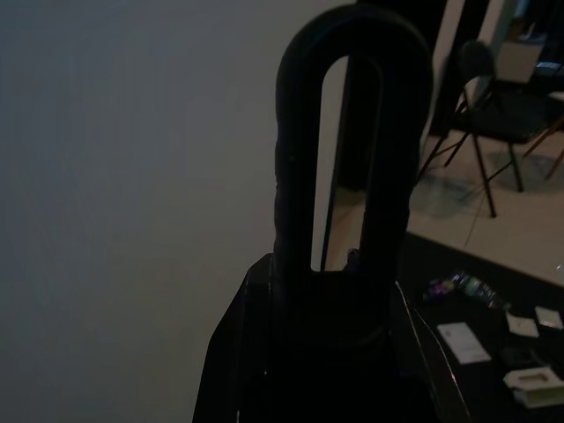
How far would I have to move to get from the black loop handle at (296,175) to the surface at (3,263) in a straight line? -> About 34.2 cm apart.
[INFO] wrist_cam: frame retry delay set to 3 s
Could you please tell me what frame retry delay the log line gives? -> The frame retry delay is 3 s.
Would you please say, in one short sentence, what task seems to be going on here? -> It isn't clear what the task is, as the photo only shows a dark loop-shaped part in front of a dim room with a few scattered items.
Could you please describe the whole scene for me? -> This is a dimly lit indoor view with a dark, loop-shaped part in the middle and a plain pale surface on the left. On the right, several small items, including some white ones, lie on a dark surface. Beyond them, a dark chair stands on a pale tiled floor.
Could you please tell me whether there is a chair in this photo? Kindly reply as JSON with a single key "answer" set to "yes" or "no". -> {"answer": "yes"}
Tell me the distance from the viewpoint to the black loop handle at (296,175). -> The black loop handle at (296,175) sits about 6.4 cm away.
